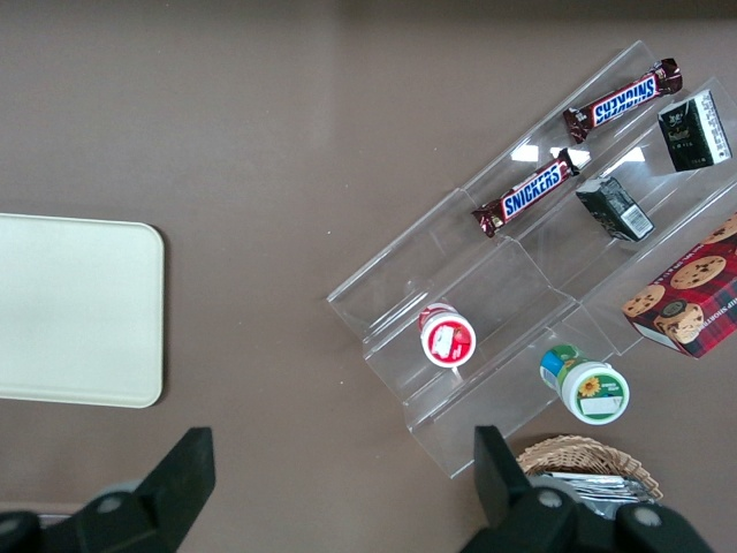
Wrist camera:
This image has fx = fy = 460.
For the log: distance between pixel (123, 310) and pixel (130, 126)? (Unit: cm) 25 cm
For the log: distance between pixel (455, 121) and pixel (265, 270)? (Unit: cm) 31 cm
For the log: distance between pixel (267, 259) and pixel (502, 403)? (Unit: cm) 35 cm
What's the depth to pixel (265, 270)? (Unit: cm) 61 cm
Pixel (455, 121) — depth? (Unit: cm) 58 cm
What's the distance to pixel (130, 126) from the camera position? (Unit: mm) 599 mm
